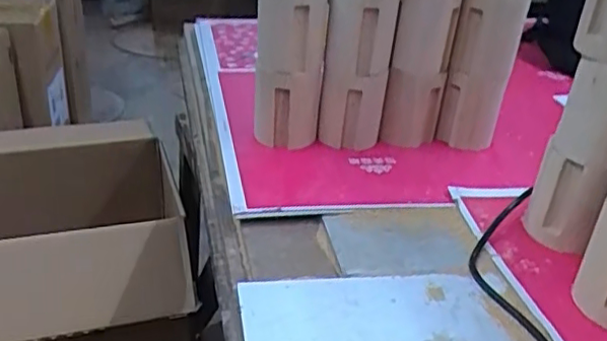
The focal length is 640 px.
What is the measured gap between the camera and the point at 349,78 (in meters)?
0.805

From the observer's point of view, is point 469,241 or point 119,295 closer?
point 469,241

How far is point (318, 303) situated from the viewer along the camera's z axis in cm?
56.0

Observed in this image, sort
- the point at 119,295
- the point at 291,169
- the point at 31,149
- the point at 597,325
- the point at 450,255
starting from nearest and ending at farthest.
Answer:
the point at 597,325 → the point at 450,255 → the point at 291,169 → the point at 119,295 → the point at 31,149

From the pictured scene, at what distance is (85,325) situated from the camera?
80.9 centimetres

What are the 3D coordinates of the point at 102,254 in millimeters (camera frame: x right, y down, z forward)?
(-268, 111, 841)

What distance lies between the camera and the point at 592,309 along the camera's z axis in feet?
1.872

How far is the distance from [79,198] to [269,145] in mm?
530

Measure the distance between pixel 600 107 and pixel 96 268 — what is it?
634mm

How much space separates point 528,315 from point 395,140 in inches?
13.10

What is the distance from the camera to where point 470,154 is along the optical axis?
0.874 m

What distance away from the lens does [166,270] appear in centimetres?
85.2

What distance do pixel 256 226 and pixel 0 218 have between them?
2.125 ft

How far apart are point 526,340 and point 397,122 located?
372 mm

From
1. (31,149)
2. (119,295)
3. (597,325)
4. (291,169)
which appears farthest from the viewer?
(31,149)

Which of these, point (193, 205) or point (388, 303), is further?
point (193, 205)

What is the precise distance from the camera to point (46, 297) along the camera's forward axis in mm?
829

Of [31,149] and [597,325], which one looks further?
[31,149]

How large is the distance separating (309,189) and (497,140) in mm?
309

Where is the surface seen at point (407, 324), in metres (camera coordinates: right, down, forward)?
(0.089, 0.131, 0.548)

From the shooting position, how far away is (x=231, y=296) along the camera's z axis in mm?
614

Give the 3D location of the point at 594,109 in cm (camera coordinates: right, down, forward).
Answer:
(27.1, -5.7, 60.2)

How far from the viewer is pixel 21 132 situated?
113.5cm
